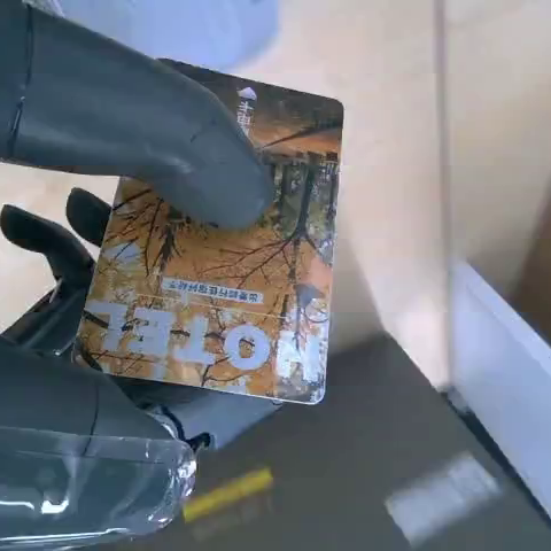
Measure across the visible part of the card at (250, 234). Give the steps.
Physical size ~ 5.4 cm
Endpoints: (112, 214), (333, 247)
Apparent size = sqrt((333 - 112)**2 + (247 - 214)**2) = 223 px
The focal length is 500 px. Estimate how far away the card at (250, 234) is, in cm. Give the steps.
Distance from the camera = focal length * physical size / apparent size = 500 * 5.4 / 223 = 12.1 cm
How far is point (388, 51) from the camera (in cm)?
28.9
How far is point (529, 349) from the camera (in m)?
0.37
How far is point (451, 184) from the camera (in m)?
0.38
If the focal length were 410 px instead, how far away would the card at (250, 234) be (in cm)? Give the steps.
Distance from the camera = focal length * physical size / apparent size = 410 * 5.4 / 223 = 9.9 cm
